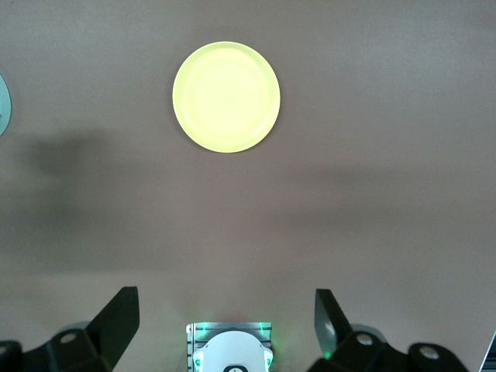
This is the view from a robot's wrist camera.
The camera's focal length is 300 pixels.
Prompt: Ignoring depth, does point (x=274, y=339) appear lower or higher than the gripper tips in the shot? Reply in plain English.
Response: Point (x=274, y=339) is lower in the shot.

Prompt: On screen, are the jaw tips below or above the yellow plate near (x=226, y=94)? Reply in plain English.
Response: In the picture, the jaw tips are below the yellow plate near (x=226, y=94).

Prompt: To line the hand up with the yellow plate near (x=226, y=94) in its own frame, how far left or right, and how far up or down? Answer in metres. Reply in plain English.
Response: The alignment correction needed for the yellow plate near (x=226, y=94) in the tool frame is 0.026 m left and 0.178 m up.

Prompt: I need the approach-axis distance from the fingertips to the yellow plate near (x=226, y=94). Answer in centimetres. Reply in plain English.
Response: Moving straight along its axis, the tool tip reaches the level of the yellow plate near (x=226, y=94) after 38.4 cm.

